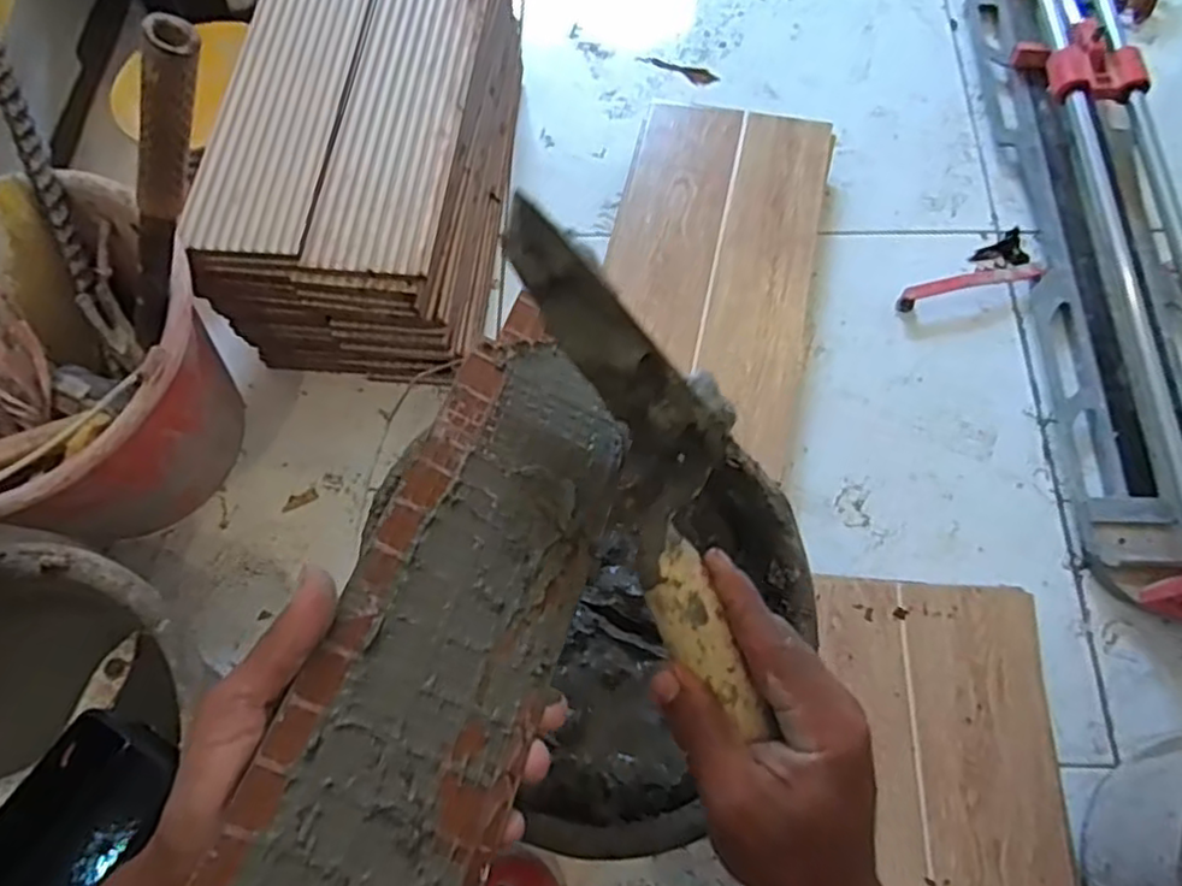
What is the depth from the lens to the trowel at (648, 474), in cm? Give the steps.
Edge pixels: (522, 193), (744, 741)
Real span across the line of sight: about 25.7 cm
Span in pixels = sqrt((744 - 522)^2 + (741 - 193)^2) = 591 px
Focal length: about 780 px
Distance from the camera = focal length * real span / span in pixels = 780 * 25.7 / 591 = 33.9 cm
